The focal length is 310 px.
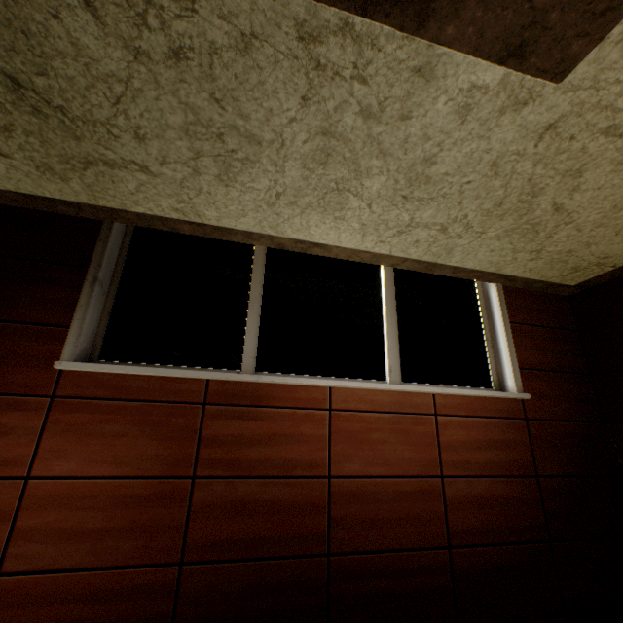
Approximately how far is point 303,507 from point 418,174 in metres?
2.50

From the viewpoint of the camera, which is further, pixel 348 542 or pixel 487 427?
pixel 487 427

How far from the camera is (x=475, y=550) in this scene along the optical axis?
2.52 meters

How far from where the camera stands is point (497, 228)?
258 cm

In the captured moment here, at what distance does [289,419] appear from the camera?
2494 millimetres

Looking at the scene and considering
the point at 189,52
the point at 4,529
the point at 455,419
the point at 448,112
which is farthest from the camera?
the point at 455,419

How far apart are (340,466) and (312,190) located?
2.13 m

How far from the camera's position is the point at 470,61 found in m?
1.43

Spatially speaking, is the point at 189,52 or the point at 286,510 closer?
the point at 189,52

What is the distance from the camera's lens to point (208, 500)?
2.18 meters

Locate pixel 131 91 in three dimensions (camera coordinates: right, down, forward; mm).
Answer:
(-928, -1135, 1610)

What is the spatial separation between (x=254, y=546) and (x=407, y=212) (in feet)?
8.76

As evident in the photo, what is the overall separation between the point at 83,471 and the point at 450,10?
10.4 ft

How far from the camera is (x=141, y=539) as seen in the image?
2.02 m

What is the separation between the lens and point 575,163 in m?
1.94

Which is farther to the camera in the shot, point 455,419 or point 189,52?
point 455,419

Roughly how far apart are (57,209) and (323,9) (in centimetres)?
249

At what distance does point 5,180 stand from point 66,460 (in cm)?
202

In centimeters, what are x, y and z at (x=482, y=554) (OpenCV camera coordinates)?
(138, 196, 252)

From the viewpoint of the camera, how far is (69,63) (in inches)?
58.7

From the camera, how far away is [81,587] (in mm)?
1873

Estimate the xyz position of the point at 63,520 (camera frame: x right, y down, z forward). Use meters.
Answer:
(-1.55, 1.31, 1.95)

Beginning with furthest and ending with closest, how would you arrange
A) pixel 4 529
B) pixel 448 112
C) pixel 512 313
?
pixel 512 313 > pixel 4 529 > pixel 448 112
